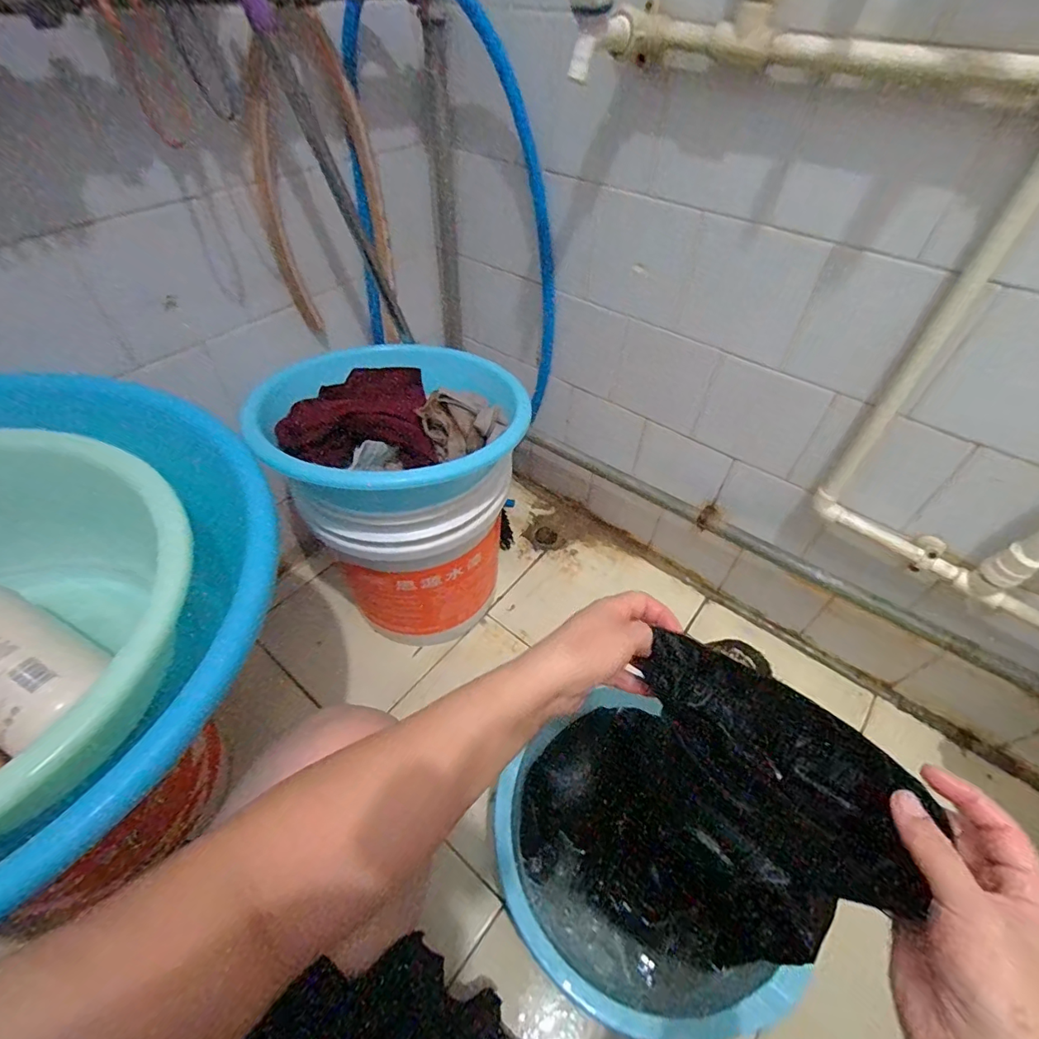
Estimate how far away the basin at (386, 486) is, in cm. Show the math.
Endpoints: (239, 421), (529, 421)
Real span ≈ 37.4 cm
Span in pixels = 529 - 239 = 290 px
Focal length ≈ 490 px
Depth = focal length × real span / span in pixels = 490 × 37.4 / 290 = 63.2 cm
